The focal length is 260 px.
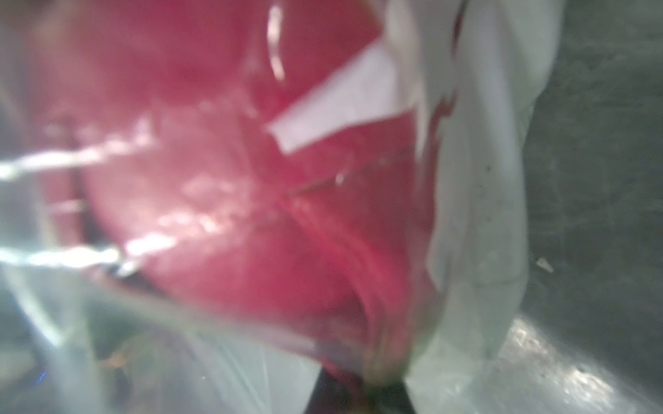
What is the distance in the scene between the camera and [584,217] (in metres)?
0.092

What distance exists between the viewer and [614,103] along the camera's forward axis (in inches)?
3.27

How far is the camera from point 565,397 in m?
0.101

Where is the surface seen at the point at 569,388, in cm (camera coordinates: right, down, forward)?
(9.4, 6.7, 10.0)

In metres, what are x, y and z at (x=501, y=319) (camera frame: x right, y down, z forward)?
(0.077, 0.047, 0.116)

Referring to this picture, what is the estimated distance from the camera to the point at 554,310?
10.1 cm

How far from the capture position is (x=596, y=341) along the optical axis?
9.3 cm

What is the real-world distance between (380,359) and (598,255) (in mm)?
87

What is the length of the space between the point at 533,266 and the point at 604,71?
0.072 m

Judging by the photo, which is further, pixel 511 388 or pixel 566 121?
pixel 511 388

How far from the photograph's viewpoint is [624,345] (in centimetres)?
8.8

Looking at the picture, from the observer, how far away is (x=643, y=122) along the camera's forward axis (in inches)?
3.10

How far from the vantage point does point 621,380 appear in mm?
89

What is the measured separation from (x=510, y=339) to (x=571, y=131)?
85 mm

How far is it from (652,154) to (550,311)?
0.063 metres

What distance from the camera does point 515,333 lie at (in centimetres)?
11.2

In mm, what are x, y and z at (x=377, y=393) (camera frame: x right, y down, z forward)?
(12, 43, 67)

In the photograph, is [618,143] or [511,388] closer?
[618,143]

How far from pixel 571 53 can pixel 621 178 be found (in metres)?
0.047

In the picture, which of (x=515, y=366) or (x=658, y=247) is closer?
(x=658, y=247)
